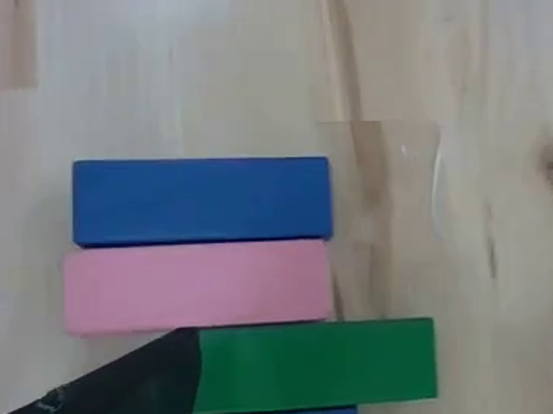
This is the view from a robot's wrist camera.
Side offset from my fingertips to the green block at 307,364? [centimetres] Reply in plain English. I'd say 2.1 cm left.
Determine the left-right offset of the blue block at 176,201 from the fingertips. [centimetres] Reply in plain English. Just about 5.9 cm left.
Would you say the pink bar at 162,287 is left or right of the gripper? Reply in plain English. I'm going with left.
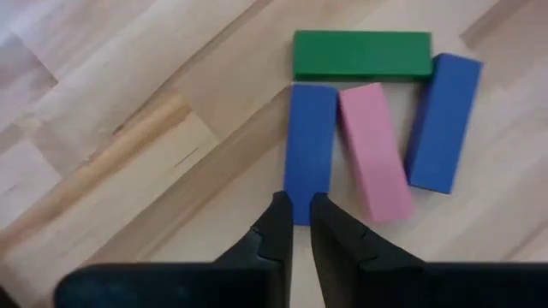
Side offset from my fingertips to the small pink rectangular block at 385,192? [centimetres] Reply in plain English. I'd say 4.8 cm right.
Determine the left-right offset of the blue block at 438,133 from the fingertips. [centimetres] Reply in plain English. Just about 7.7 cm right.
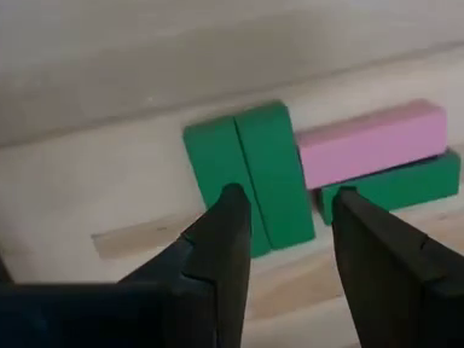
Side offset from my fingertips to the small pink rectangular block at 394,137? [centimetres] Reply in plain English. I'd say 5.6 cm right.
